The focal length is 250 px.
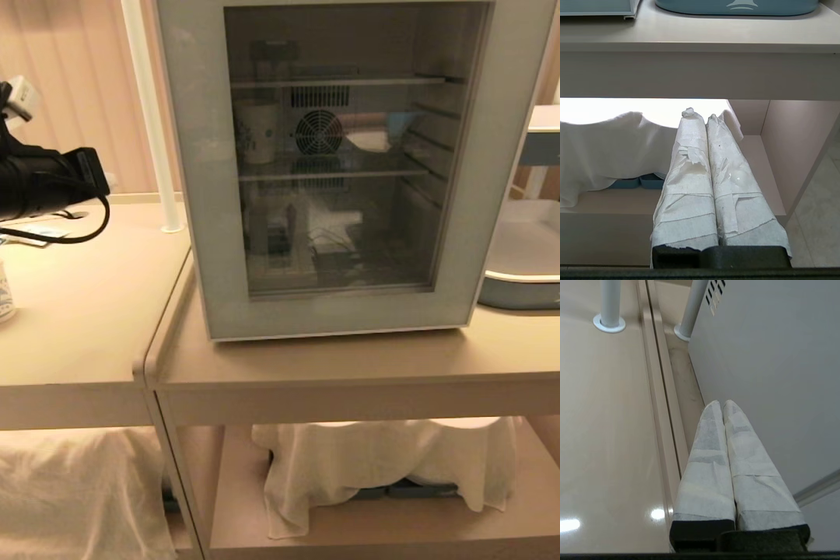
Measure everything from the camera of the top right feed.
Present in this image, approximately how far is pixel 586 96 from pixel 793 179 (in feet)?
1.79

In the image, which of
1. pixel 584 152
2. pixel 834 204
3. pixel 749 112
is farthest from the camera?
pixel 834 204

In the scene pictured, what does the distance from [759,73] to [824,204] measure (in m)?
1.06

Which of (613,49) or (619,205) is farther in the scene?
(619,205)

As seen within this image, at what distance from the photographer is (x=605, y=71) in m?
0.40

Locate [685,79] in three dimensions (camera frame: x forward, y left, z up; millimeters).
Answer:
(422, 24, 100)

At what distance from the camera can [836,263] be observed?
1.06 meters

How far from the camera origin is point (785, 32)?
420mm

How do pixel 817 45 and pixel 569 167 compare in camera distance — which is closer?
pixel 817 45

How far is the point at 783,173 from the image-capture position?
757mm

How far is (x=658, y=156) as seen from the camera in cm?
66.8

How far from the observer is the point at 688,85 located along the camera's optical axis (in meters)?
0.43

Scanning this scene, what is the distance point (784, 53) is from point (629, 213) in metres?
0.57

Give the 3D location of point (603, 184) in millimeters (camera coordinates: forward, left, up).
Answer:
(723, 284, -131)

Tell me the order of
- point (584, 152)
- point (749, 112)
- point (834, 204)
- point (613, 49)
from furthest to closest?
point (834, 204), point (749, 112), point (584, 152), point (613, 49)

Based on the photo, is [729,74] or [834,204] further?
[834,204]

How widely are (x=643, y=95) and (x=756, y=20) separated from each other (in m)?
0.24

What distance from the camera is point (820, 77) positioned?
436mm

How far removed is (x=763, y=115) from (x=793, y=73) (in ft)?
1.69

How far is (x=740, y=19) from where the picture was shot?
458mm

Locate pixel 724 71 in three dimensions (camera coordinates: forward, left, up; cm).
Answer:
(41.6, -3.8, 11.1)

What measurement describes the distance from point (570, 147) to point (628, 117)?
0.586ft

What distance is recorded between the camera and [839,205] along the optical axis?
1264mm
